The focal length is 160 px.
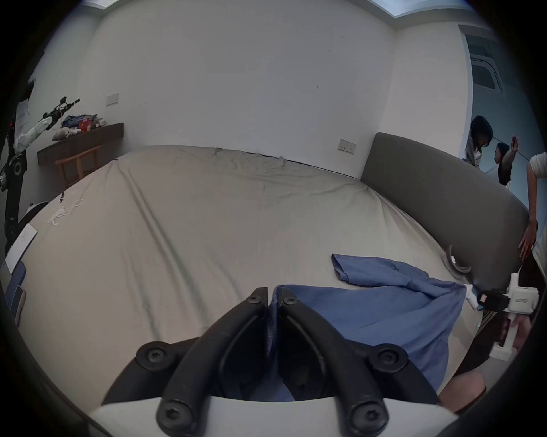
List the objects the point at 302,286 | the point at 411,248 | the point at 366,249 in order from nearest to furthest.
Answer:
the point at 302,286
the point at 366,249
the point at 411,248

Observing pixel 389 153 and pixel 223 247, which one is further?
pixel 389 153

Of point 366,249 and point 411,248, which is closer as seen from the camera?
point 366,249

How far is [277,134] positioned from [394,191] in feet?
3.216

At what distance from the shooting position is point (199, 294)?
0.231m

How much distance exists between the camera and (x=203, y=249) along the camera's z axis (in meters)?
0.316

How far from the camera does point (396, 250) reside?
0.465 m

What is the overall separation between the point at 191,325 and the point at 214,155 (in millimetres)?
978

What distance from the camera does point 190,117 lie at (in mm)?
964

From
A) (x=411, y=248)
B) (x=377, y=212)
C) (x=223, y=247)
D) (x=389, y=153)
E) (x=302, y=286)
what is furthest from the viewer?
(x=389, y=153)

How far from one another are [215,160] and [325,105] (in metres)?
0.937

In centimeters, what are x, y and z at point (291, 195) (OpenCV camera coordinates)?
(7.1, -9.8, 64.8)

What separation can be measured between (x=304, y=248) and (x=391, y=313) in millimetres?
248

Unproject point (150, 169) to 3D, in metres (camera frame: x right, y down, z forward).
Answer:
(-0.586, -0.236, 0.603)

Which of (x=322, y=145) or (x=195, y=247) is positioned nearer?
(x=195, y=247)

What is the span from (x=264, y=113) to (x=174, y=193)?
3.074ft

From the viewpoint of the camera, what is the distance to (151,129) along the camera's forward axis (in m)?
0.940

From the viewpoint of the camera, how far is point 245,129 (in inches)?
42.76

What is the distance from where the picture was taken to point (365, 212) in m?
0.689

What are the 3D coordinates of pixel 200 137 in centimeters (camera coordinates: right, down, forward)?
(-56.4, -63.1, 107.1)

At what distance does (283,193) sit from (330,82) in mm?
1083

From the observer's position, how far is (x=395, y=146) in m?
0.929

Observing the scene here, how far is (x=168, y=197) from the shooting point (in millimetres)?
447
